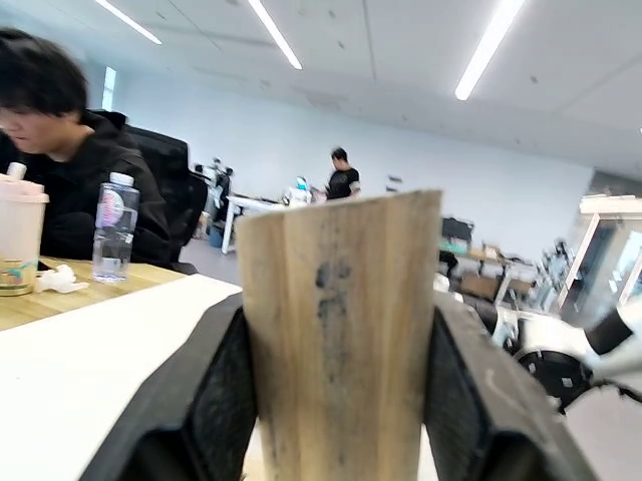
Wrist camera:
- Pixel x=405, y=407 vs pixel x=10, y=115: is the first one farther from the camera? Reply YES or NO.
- NO.
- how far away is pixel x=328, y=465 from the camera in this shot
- 77 millimeters.
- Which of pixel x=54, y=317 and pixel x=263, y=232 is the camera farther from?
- Pixel x=54, y=317.
